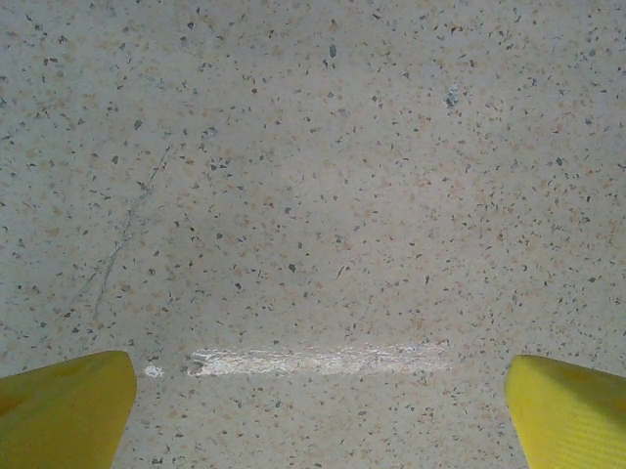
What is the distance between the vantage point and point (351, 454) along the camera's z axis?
0.213m

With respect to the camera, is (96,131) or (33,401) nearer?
(33,401)

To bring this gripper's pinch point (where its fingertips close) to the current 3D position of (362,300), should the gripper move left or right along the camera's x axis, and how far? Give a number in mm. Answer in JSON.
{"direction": "right", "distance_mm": 25}

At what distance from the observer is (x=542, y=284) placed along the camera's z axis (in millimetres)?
216

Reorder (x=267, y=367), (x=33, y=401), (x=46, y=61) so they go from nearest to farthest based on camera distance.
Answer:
(x=33, y=401)
(x=46, y=61)
(x=267, y=367)

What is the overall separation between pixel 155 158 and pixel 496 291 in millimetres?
191

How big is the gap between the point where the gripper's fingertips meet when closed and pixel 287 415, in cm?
12.8

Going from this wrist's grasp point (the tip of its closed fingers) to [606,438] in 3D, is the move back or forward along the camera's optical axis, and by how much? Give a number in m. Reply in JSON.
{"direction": "back", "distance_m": 0.031}

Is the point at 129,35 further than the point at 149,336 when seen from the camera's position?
No

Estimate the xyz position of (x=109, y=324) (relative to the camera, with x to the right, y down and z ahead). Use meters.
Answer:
(-0.097, 0.043, 0.181)

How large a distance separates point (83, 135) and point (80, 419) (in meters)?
0.133

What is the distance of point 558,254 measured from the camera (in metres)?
0.215

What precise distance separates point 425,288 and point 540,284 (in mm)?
70

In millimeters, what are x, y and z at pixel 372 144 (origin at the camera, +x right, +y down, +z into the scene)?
(29, -44, 187)

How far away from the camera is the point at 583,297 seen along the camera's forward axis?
0.729 feet

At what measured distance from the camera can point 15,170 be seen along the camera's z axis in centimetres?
16.4

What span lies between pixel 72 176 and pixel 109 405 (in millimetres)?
122

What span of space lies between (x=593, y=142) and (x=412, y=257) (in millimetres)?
120

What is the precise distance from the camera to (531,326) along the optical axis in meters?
0.219

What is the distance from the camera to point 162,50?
0.544ft

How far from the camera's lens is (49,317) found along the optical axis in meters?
0.176

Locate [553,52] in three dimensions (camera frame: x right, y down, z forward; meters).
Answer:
(0.125, -0.094, 0.195)

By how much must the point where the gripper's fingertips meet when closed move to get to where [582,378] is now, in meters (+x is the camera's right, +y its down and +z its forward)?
(0.053, -0.005, -0.018)

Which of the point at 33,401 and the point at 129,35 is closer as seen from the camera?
the point at 33,401

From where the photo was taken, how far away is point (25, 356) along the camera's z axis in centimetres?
17.7

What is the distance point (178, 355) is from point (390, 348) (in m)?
0.111

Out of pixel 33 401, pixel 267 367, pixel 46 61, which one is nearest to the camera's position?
pixel 33 401
